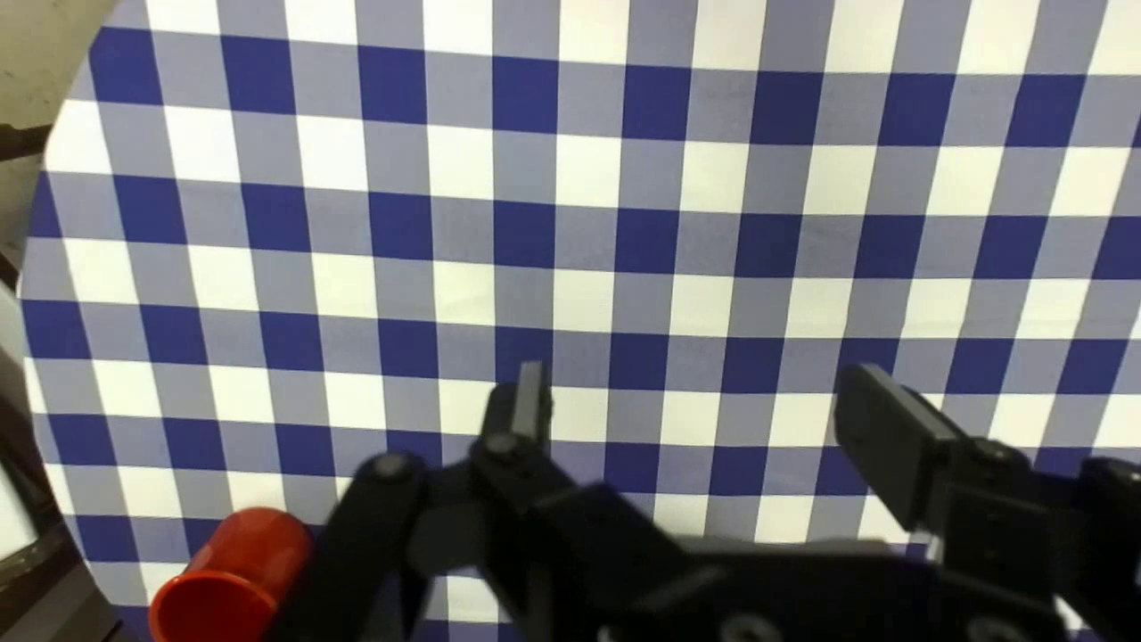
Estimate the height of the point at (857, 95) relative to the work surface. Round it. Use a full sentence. Relative to the work surface, the height of the point at (857, 95) is 0 centimeters.
